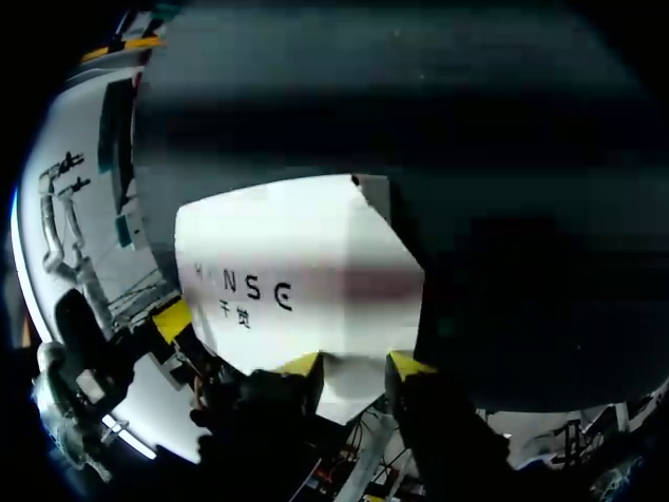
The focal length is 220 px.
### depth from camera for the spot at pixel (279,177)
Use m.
That's 0.153m.

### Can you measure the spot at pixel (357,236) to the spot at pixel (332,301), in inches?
The distance is about 1.3in.

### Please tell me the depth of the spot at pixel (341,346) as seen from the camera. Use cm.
It's 10.3cm away.

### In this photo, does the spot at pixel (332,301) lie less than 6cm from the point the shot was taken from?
no

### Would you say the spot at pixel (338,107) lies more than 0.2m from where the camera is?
no

